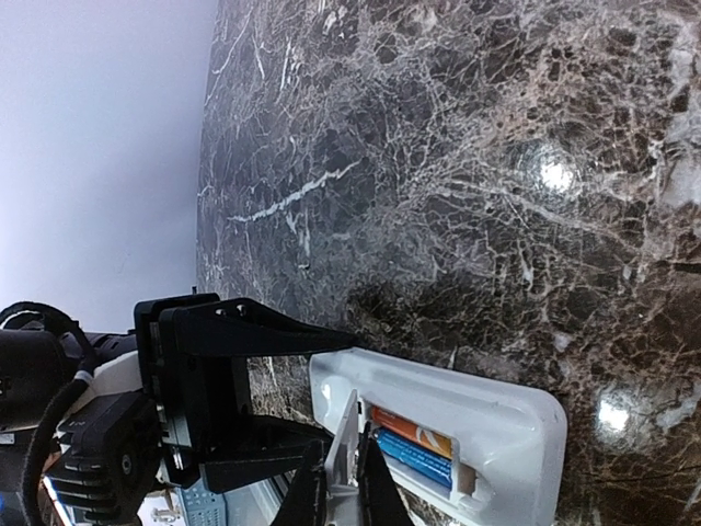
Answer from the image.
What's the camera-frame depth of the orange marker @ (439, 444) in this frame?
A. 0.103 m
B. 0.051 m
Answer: A
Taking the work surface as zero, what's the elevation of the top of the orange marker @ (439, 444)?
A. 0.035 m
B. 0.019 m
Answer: B
